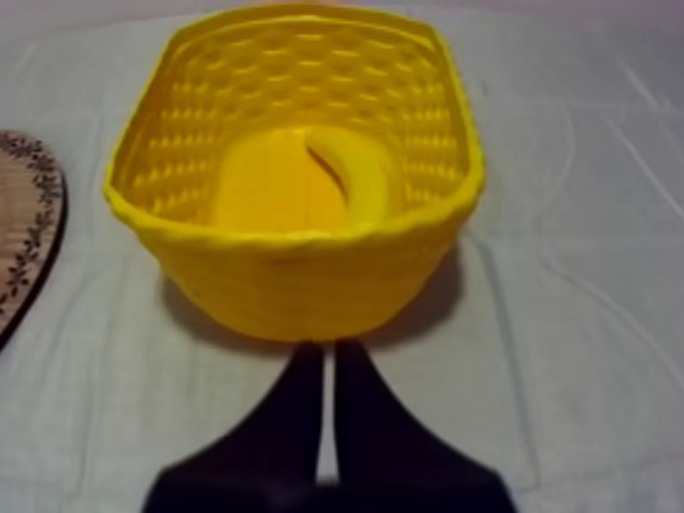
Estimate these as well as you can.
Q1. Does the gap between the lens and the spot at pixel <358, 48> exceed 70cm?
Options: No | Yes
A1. No

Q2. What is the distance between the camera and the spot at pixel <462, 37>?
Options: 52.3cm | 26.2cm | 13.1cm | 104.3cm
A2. 52.3cm

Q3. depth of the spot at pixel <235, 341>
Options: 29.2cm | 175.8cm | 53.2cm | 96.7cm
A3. 29.2cm

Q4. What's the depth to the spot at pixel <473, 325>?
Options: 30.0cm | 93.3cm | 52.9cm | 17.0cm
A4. 30.0cm

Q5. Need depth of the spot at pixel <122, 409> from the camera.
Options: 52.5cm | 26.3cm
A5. 26.3cm

